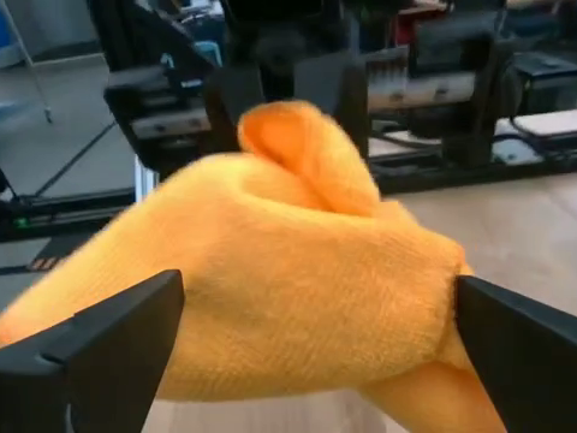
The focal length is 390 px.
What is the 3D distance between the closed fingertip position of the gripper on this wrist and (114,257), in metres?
0.060

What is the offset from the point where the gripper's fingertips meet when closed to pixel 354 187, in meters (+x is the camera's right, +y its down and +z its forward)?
(0.009, -0.027, 0.002)

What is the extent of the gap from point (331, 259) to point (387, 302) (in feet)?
0.061

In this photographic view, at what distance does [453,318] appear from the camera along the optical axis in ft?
0.345

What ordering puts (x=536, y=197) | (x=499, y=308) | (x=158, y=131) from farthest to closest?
1. (x=536, y=197)
2. (x=158, y=131)
3. (x=499, y=308)

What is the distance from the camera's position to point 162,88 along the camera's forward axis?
0.201 meters

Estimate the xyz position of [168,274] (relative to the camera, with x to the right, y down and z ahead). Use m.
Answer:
(-0.031, 0.015, 0.099)

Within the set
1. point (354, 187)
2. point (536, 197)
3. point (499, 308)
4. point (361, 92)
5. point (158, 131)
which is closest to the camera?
point (499, 308)

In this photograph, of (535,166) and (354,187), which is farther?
(535,166)

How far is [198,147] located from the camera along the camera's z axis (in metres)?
0.215

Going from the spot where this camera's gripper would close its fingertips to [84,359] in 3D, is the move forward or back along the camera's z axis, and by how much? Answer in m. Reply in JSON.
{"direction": "back", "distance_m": 0.048}

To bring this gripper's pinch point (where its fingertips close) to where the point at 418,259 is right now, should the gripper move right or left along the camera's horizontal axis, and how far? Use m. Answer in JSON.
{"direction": "right", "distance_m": 0.026}

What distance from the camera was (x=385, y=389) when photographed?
0.112m

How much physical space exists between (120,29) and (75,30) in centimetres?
500.1

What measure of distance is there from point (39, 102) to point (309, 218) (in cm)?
485.5

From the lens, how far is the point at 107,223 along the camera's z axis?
1.550 feet

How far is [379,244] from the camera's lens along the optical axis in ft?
0.339

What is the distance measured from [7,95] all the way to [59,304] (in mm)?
5040

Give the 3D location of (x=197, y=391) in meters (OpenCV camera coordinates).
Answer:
(-0.025, 0.047, 0.105)

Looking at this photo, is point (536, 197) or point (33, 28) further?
point (33, 28)

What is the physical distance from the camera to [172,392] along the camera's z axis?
105 mm

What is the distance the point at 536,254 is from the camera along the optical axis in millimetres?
349

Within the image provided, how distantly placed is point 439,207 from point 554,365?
14.82 inches

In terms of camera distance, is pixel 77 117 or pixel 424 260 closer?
pixel 424 260

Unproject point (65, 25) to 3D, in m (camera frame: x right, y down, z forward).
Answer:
(-2.499, -2.133, 4.296)

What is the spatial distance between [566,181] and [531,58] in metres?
2.051

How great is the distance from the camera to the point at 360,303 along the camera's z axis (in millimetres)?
102
